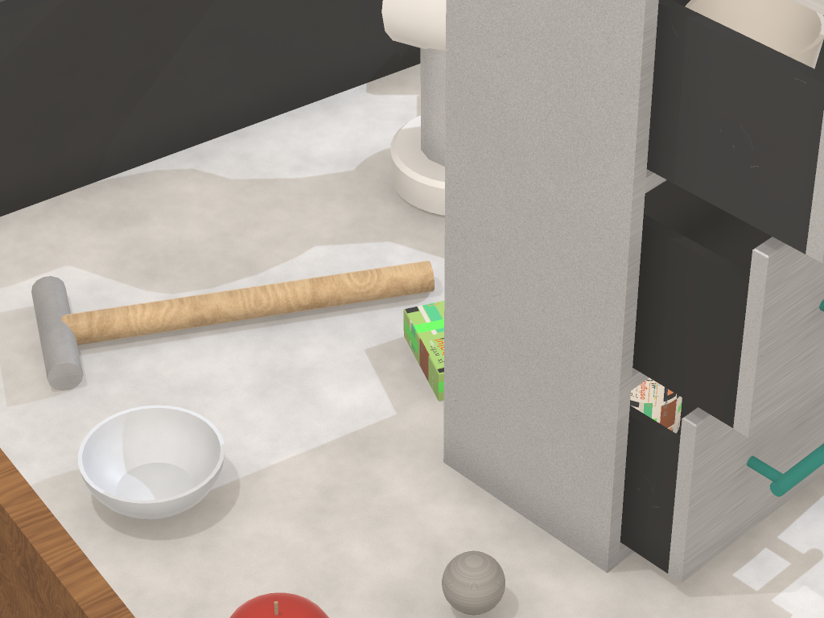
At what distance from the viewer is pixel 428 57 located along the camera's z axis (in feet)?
6.138

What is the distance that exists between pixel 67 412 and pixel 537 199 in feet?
1.488

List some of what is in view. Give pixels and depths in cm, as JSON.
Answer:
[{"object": "hammer", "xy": [203, 310], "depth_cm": 179.8}, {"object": "ball", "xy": [473, 582], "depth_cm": 154.2}]

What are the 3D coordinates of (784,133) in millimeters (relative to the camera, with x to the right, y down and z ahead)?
(211, -99, 1312)

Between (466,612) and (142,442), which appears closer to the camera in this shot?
(466,612)

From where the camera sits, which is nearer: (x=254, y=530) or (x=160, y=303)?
(x=254, y=530)

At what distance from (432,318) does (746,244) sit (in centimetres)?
27.9

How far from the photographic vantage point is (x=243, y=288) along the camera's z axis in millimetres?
1814

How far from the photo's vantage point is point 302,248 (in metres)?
1.895

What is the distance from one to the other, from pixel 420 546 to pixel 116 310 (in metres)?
0.333

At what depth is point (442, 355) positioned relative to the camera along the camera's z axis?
1.743 m

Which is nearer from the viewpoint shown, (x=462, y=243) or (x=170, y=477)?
(x=462, y=243)

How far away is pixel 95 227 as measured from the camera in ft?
6.294

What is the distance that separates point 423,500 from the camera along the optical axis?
1.659 m

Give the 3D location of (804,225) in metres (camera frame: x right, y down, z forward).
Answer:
(0.225, -0.048, 1.334)

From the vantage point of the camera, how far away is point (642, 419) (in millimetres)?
1532

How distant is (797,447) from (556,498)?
0.559 ft

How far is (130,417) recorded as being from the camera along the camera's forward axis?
1.680 m
